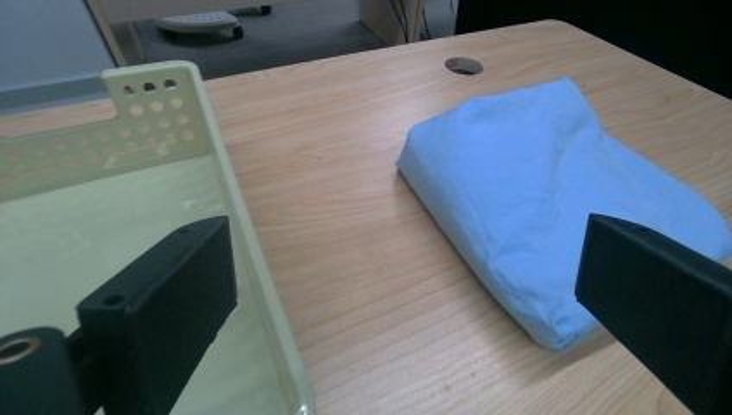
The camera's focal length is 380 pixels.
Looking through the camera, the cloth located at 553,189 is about 10.8 in away.
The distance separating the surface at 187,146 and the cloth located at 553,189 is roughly 11.9 in.
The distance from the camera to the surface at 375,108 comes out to 16.0 in.
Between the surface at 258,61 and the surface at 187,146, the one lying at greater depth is the surface at 258,61.
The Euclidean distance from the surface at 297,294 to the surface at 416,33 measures 65.6 in.
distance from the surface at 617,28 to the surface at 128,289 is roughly 58.8 in
